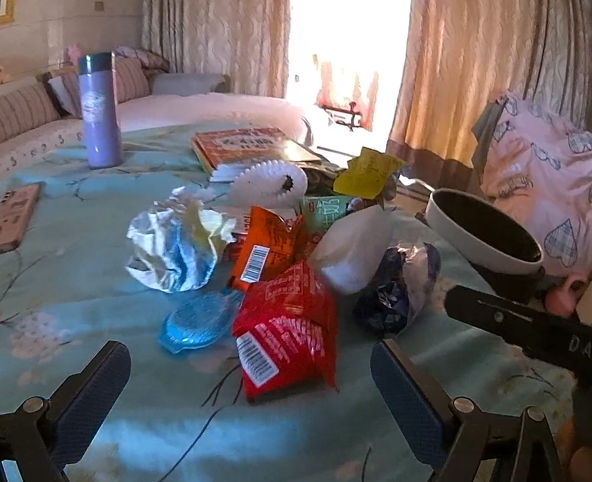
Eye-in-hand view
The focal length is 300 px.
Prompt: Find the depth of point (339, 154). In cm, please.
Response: 222.5 centimeters

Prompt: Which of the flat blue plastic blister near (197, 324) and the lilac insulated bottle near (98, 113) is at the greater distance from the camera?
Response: the lilac insulated bottle

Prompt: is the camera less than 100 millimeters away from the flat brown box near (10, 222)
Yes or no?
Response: no

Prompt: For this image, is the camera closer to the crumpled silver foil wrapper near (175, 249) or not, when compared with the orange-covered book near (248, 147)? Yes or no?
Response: yes

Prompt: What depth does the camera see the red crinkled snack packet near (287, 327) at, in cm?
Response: 16.6 centimeters

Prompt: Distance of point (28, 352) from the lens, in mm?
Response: 134 millimeters

